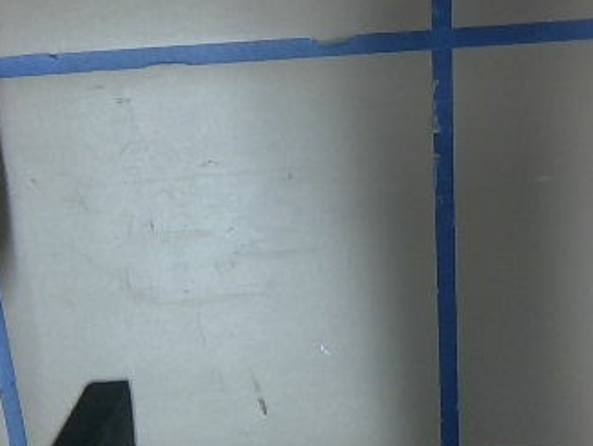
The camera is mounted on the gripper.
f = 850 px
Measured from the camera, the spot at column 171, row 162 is 42.0 cm away.
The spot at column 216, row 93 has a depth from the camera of 40.8 cm.
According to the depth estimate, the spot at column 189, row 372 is 45.7 cm from the camera.
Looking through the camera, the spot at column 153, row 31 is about 40.0 cm away.
